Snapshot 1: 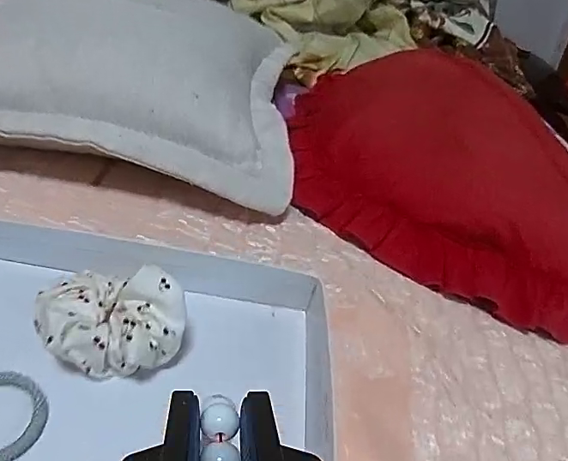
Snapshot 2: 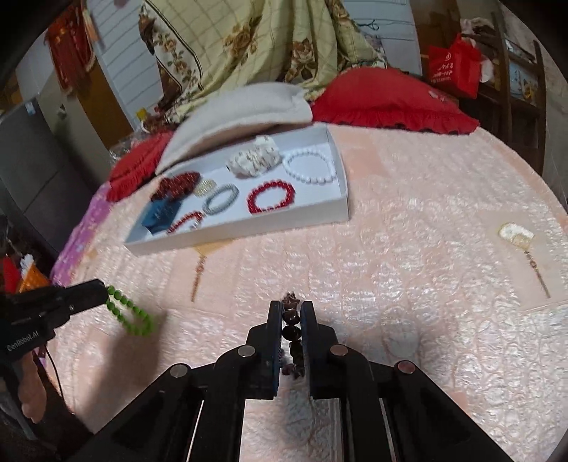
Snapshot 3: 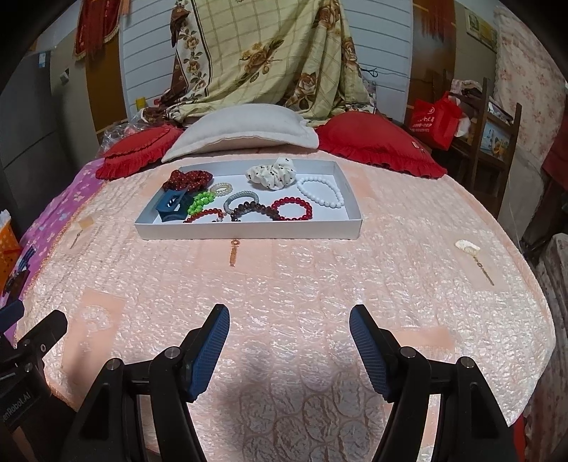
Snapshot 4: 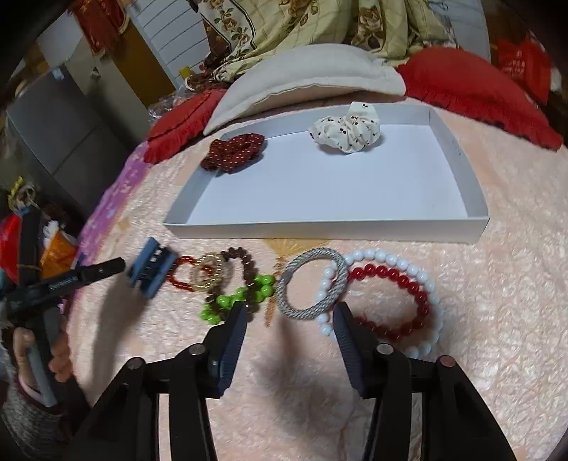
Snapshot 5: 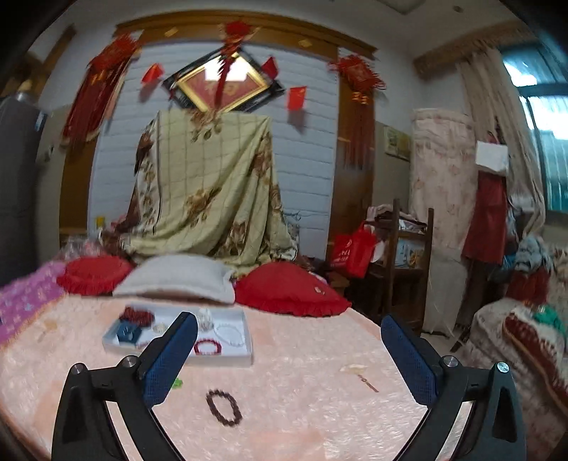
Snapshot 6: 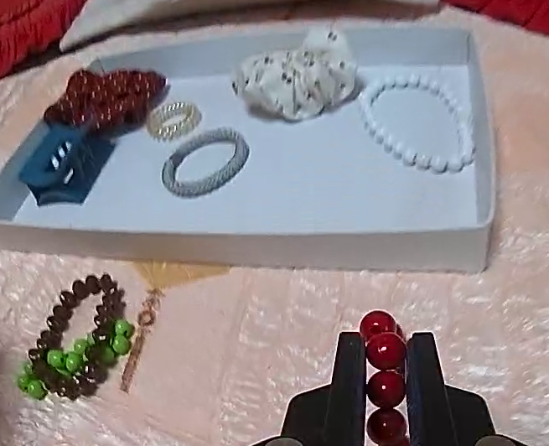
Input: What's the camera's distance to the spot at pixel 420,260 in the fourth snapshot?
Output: 14.6 cm.
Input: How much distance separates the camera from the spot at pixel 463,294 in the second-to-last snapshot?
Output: 125.4 cm.
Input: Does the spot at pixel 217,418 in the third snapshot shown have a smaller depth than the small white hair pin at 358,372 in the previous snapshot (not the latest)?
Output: Yes.
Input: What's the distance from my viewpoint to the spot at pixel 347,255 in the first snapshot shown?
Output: 41.9 cm.
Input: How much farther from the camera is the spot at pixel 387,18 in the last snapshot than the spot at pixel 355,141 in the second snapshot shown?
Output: 11.3 cm.
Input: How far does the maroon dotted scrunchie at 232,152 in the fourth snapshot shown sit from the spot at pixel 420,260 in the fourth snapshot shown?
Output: 28.3 cm.
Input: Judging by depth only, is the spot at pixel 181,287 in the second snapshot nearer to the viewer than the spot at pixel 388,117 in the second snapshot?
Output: Yes.
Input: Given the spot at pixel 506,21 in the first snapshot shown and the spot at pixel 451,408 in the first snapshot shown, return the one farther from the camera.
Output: The spot at pixel 506,21 in the first snapshot shown.
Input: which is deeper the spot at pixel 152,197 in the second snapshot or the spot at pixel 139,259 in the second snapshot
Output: The spot at pixel 152,197 in the second snapshot.
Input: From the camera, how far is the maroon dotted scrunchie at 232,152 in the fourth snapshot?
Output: 29.6 cm.
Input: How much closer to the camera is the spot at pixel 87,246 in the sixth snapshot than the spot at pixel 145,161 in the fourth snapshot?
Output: 29.1 cm.
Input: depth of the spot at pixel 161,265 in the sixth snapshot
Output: 29.4 cm.
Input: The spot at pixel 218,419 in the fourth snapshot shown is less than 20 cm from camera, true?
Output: Yes.
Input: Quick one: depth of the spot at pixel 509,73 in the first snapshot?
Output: 88.8 cm.
